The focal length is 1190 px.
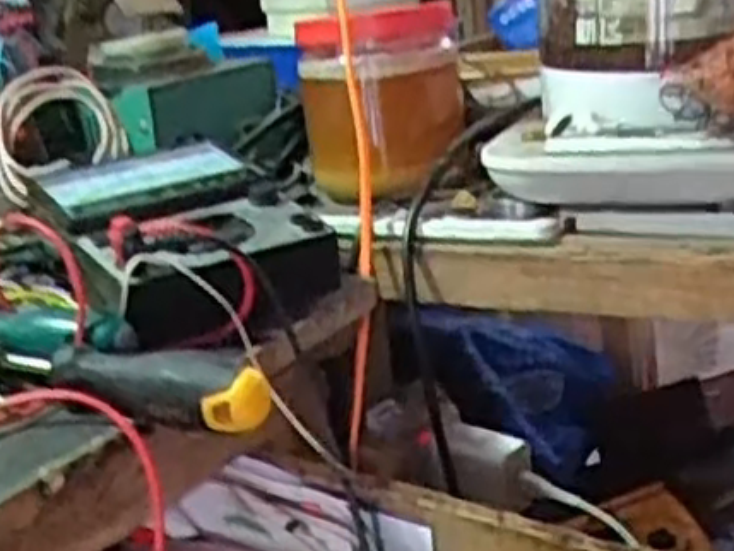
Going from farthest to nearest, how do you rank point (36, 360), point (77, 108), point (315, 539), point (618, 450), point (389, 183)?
point (618, 450) → point (77, 108) → point (389, 183) → point (315, 539) → point (36, 360)

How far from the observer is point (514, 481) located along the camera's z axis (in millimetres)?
655

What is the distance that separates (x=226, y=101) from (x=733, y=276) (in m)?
0.356

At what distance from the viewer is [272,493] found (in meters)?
0.573

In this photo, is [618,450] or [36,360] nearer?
[36,360]

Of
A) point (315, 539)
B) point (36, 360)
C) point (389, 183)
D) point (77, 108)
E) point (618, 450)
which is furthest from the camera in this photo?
point (618, 450)

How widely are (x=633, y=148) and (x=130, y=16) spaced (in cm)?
40.0

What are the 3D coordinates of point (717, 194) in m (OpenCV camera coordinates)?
(0.166, -0.039, 0.561)

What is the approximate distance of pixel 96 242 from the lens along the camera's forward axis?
55.6 centimetres

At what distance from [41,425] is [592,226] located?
278 mm

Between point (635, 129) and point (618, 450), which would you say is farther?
point (618, 450)

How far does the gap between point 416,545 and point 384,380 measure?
22.0 cm

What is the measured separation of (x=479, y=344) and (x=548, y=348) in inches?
2.28

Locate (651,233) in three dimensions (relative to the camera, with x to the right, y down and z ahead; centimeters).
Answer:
(13.7, -2.0, 57.0)

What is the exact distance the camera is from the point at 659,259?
0.555m

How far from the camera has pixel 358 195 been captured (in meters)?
0.645

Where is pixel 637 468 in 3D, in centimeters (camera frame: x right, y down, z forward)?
(23.5, 16.7, 102.6)

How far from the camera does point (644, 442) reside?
1011 millimetres

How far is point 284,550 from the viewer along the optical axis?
21.91 inches

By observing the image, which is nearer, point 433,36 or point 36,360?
point 36,360

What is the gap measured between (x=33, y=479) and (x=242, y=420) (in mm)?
77

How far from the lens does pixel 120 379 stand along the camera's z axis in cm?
46.1

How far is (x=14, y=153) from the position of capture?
2.341 feet
